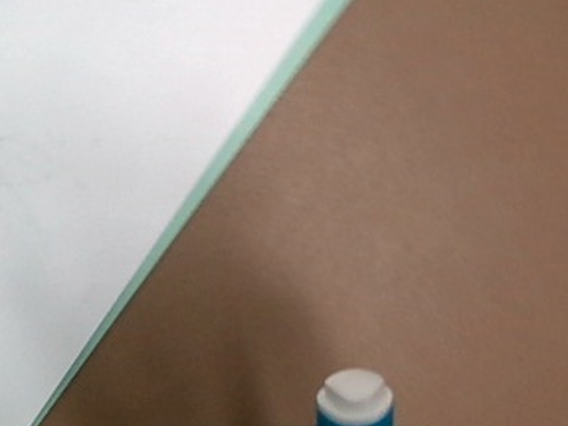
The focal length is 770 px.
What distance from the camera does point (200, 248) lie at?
39.6cm

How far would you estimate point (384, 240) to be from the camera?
397mm

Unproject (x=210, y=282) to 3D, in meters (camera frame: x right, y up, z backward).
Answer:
(-0.035, -0.035, -0.395)

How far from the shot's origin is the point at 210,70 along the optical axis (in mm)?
397

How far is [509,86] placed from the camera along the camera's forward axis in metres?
0.40

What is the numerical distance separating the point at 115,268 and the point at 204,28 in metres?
0.13

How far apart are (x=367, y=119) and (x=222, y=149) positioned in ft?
0.25

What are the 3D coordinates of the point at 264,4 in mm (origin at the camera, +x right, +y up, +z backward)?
(-9, 107, -398)

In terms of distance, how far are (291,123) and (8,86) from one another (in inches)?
5.40

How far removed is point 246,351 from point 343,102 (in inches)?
5.38

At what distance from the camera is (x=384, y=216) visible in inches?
15.65

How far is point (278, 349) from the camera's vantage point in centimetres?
39.5

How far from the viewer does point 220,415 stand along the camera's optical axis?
39.4 cm

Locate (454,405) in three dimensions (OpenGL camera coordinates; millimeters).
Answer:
(89, -101, -395)

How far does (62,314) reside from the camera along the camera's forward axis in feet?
1.29

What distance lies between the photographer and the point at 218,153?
0.40m

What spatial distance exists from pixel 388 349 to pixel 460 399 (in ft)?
0.15

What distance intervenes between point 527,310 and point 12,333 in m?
0.26
